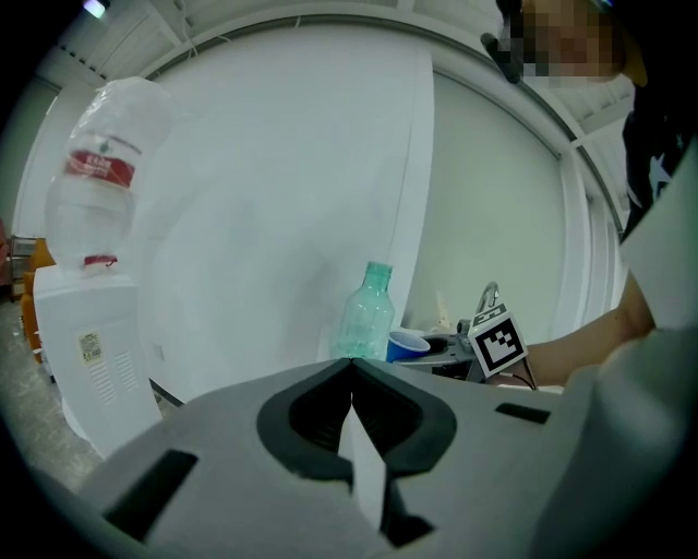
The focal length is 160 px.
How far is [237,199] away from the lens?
1.620ft

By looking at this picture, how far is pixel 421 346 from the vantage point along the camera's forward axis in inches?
10.04

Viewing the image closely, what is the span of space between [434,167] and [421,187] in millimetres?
327

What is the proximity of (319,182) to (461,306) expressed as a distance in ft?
2.70

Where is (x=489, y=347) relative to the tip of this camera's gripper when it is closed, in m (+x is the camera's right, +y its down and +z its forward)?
(0.161, 0.031, 0.045)

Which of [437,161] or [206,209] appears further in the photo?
[437,161]

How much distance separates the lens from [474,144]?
2.191 feet

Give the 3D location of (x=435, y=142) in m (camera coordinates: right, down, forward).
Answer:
(0.454, -0.713, 0.661)

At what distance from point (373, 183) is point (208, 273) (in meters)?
0.67

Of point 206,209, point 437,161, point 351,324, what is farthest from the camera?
point 437,161

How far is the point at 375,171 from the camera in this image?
500 millimetres

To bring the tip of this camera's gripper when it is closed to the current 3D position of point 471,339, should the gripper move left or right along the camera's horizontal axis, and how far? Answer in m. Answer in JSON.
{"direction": "right", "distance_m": 0.141}

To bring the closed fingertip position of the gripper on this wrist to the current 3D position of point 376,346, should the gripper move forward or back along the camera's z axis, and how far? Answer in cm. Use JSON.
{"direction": "forward", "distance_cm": 28.5}

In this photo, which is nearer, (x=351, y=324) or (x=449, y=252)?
(x=351, y=324)

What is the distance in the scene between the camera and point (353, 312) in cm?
37.5

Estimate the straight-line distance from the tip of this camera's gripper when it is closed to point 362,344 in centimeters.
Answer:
28.9

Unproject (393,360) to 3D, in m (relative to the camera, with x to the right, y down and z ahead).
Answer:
(0.068, 0.128, 0.234)

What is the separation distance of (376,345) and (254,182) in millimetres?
659

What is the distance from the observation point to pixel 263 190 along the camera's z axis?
1.624ft

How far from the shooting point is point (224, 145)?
0.48 m

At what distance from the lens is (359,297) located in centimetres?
38.3

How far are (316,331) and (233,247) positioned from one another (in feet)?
1.35

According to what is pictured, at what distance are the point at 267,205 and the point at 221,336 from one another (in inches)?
20.40

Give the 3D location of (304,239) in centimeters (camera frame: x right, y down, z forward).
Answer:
(-14.2, -12.3, 51.0)

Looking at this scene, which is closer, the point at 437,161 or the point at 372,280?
the point at 372,280

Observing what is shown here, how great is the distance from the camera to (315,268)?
1.693ft

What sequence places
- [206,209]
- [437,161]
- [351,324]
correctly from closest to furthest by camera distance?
1. [351,324]
2. [206,209]
3. [437,161]
